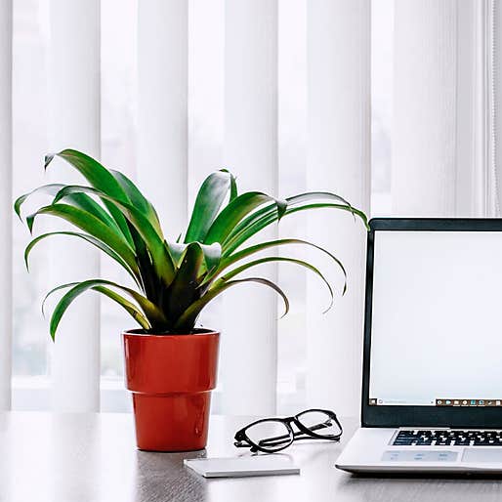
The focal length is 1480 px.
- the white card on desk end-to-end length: 0.1 meters
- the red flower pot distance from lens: 1.5 meters
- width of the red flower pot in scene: 0.1 meters
